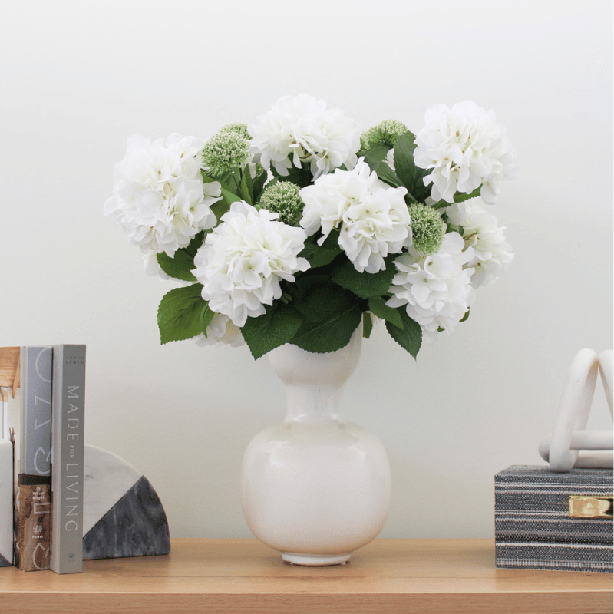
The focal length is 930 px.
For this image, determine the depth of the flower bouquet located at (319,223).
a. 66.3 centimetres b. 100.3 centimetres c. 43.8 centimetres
b

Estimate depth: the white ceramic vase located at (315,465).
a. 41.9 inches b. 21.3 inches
a

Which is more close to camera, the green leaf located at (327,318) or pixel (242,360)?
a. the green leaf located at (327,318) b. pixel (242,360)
a

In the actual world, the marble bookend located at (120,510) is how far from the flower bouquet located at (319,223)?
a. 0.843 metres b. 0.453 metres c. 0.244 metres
b

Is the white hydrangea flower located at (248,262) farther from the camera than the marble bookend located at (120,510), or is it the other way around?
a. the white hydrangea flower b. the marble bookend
b

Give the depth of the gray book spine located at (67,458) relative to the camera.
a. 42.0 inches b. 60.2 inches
a

